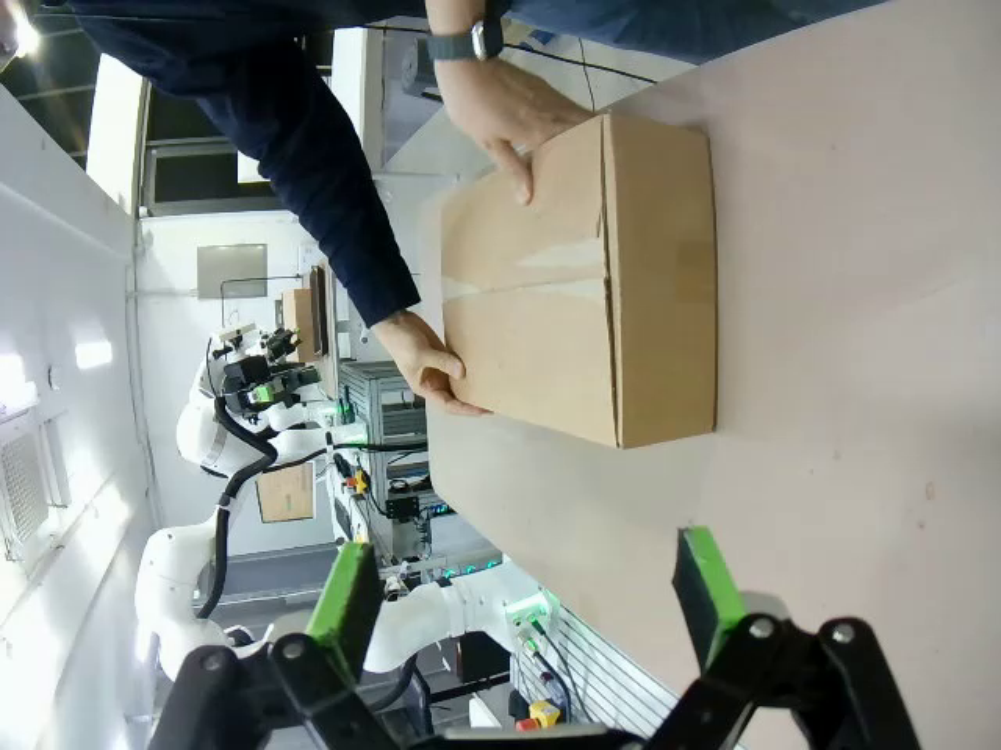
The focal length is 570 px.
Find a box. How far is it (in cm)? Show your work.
Position in the image: (577, 297)
Edges: (579, 125), (579, 436)
Span in the image = 436 - 125 = 311 px
Physical span ~ 23.5 cm
Depth = focal length * physical span / span in the image = 570 * 23.5 / 311 = 43.1 cm
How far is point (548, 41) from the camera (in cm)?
204.6
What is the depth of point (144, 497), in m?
4.525
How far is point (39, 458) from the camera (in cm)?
235.3
